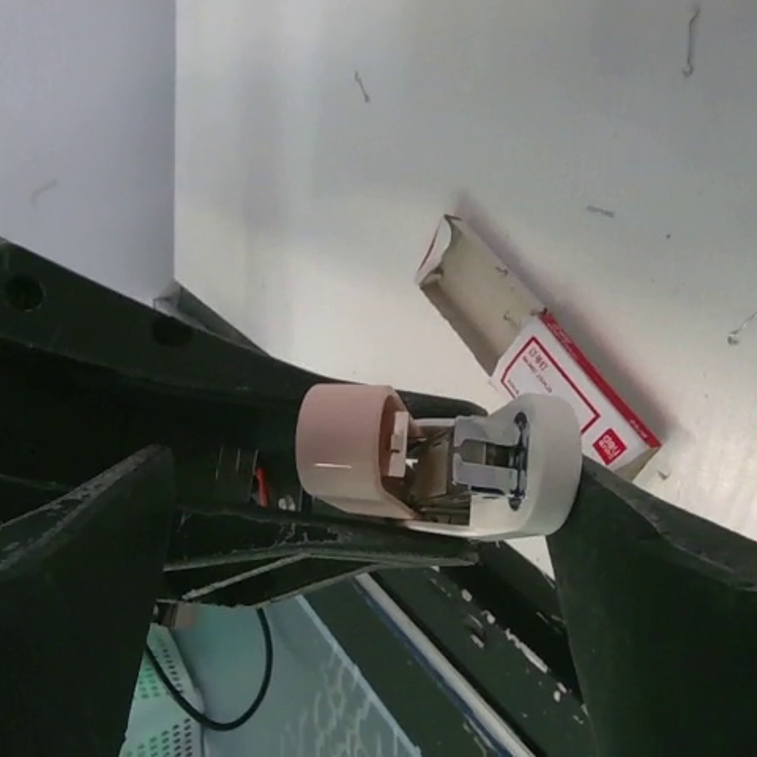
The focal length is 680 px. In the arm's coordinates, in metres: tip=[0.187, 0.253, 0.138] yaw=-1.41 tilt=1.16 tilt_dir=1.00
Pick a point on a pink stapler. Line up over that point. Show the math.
Pink stapler: at (431, 458)
Spot straight below the gripper: (720, 381)
Offset right in the image ≈ 0.016 m (measured in the arm's xy plane; from this camera angle, the point appears left of the landing spot)
Offset up in the image ≈ 0.004 m
Image right, in the arm's axes = (cos(yaw), sin(yaw)) = (cos(-1.41), sin(-1.41)) = (0.160, -0.987)
Image up, in the arm's axes = (-sin(yaw), cos(yaw)) = (0.987, 0.160)
Move = offset right × image right + offset up × image up = 0.016 × (0.160, -0.987) + 0.004 × (0.987, 0.160) = (0.007, -0.015) m
New position = tip + move = (0.187, 0.253) + (0.007, -0.015) = (0.194, 0.238) m
Distance to move = √(0.007² + (-0.015)²) = 0.017 m
Lined up already (within 0.02 m)? 0.017 < 0.02, so yes
